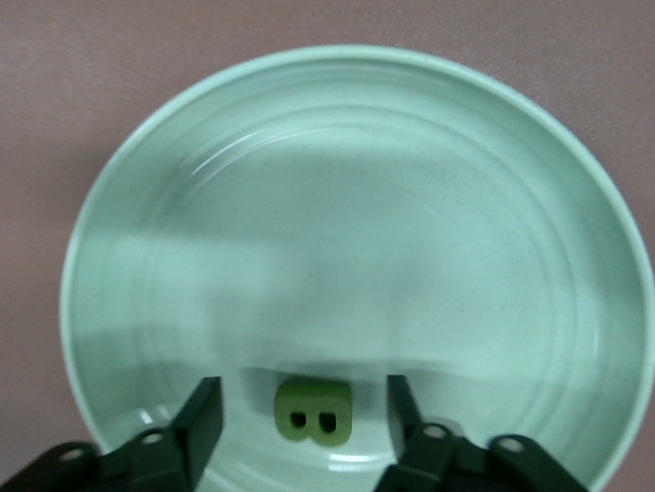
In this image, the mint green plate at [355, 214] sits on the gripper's right.
